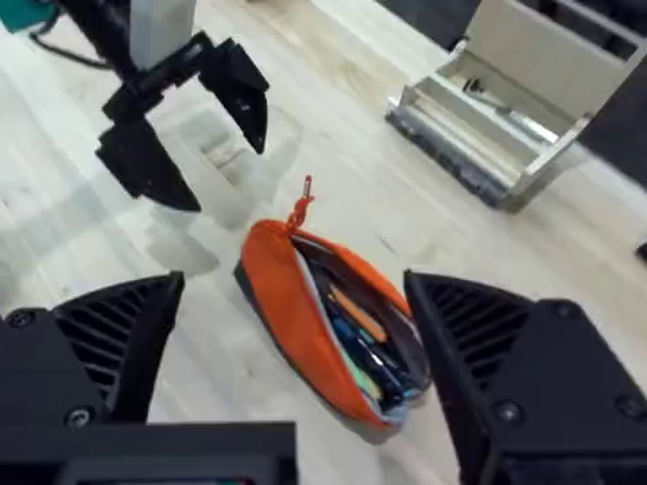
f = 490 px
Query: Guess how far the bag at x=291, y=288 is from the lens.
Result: about 18.2 inches
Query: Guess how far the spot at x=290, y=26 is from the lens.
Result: about 30.0 inches
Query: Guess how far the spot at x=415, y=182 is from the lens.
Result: about 24.6 inches
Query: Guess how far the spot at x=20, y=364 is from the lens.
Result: about 4.6 inches
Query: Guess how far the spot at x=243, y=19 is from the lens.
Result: about 30.0 inches
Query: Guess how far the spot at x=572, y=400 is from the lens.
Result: about 4.4 inches
